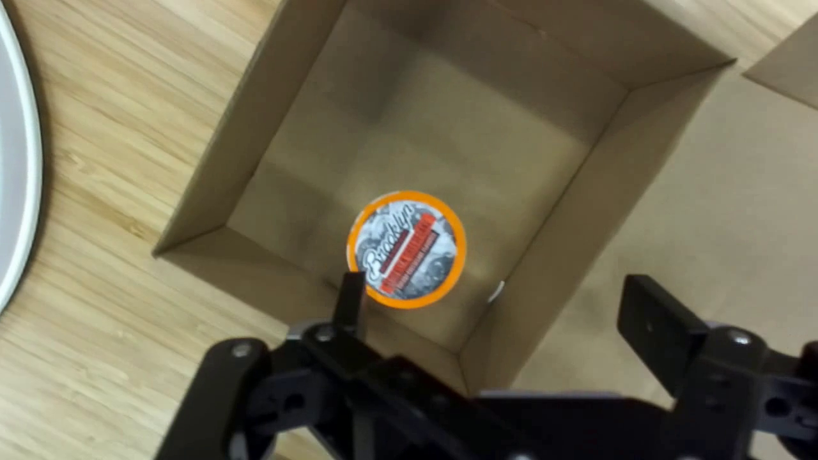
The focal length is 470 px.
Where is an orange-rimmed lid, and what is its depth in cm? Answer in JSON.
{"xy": [407, 235], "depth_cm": 19.6}
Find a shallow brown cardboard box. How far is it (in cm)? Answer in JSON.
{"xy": [512, 106], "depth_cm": 23.5}
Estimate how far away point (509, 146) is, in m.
0.24
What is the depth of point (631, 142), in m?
0.20
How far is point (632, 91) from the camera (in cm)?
23.2
